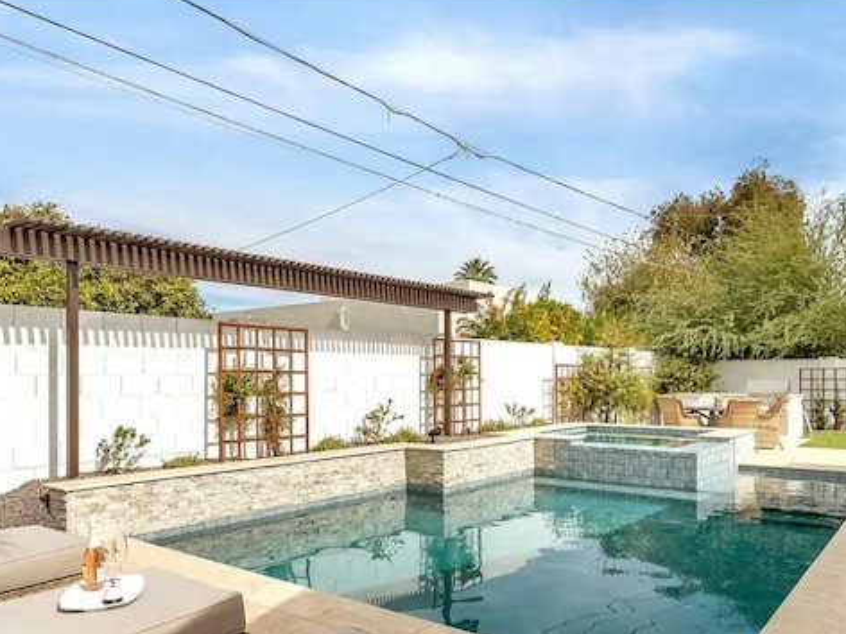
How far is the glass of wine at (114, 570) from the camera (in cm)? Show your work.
Endpoints: (112, 536), (113, 603)
Actual size: about 34.6 cm
Size in the image = sqrt((113 - 112)^2 + (603 - 536)^2) = 67 px
Focal length: about 670 px
Distance = focal length * actual size / size in the image = 670 * 34.6 / 67 = 346.0 cm
